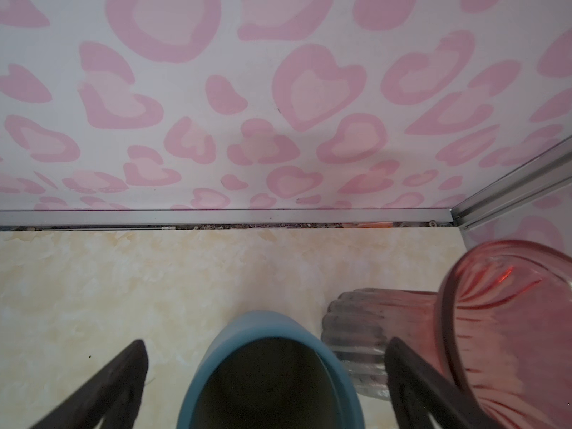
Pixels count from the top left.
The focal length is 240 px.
The z-distance from the camera to the spot at [192, 72] is 17.5 centimeters.
The distance separating the spot at [192, 72] and the metal strip @ [183, 216] is roughly 21.6 centimeters.
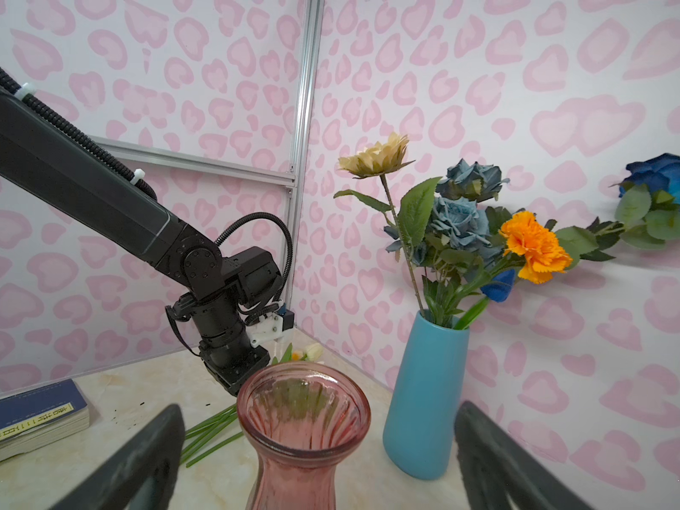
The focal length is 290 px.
The z-distance from the camera to the blue vase @ [427, 398] is 40.1 centimeters.
The distance separating the blue vase @ [427, 398] and the spot at [154, 392] is roughly 45.6 centimeters.
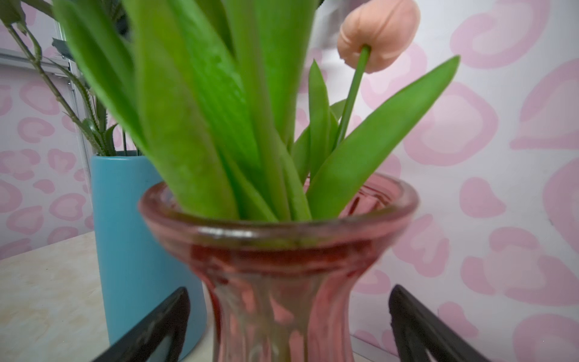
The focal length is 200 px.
The z-distance from the camera to the spot at [417, 290] is 22.9 centimeters.
The distance separating the spot at [80, 244] and the spot at [483, 12] is roughly 77.8 centimeters.
